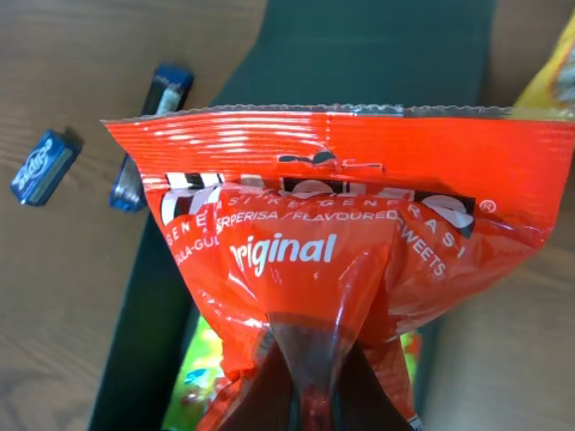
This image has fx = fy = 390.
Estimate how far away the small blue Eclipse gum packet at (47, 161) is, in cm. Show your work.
Real size ≈ 8.2 cm
Edge pixels: (20, 203), (64, 138)
Apparent size = √((64 - 20)² + (203 - 138)²) = 78 px
Distance from the camera = focal length · real size / apparent size = 390 · 8.2 / 78 = 41.0 cm
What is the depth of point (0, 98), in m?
0.493
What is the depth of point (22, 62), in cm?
49.3
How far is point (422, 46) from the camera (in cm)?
30.1
